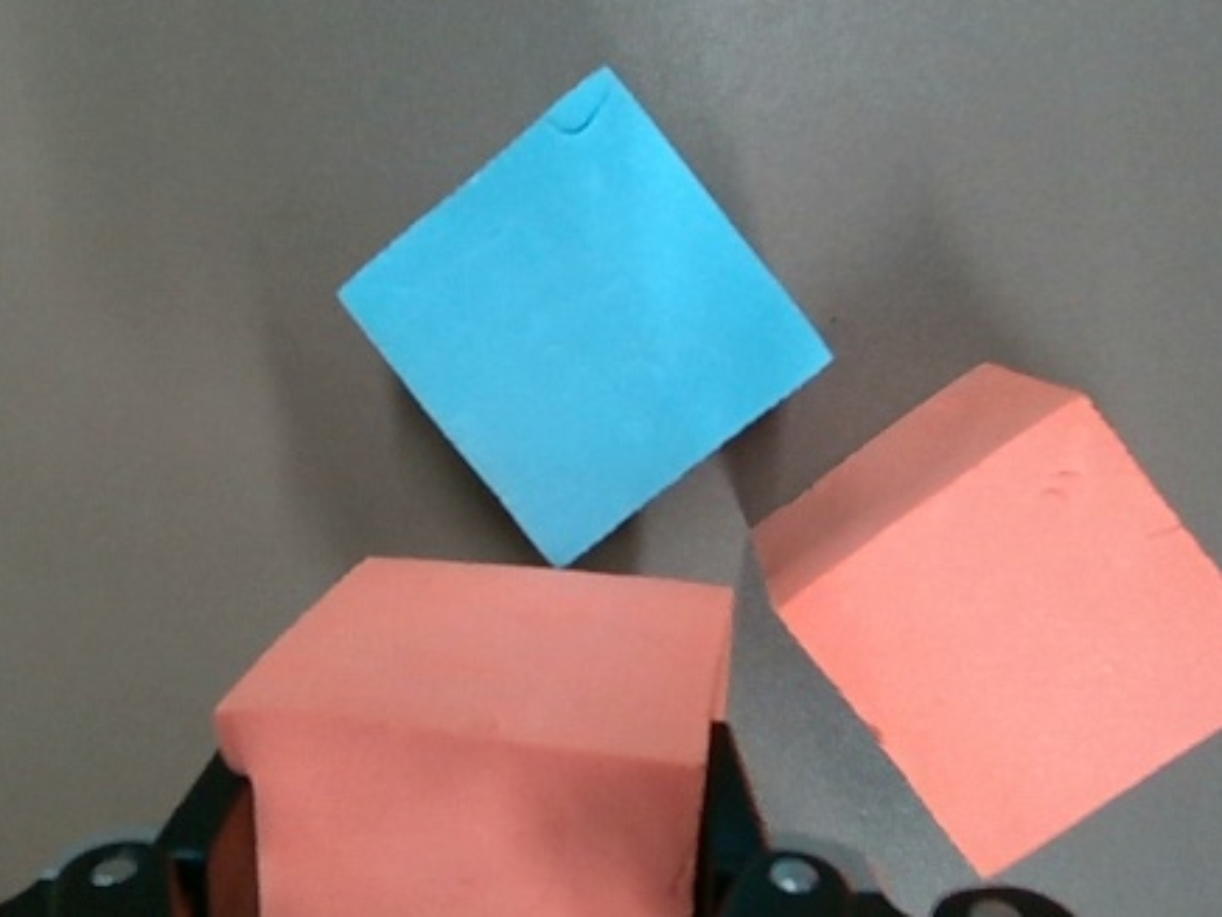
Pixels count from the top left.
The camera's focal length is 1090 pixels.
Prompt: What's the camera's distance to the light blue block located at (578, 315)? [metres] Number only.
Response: 0.18

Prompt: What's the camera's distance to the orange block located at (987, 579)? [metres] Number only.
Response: 0.18

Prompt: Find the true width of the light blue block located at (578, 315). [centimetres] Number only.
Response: 6

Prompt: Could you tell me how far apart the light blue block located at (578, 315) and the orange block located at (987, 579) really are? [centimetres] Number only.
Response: 8

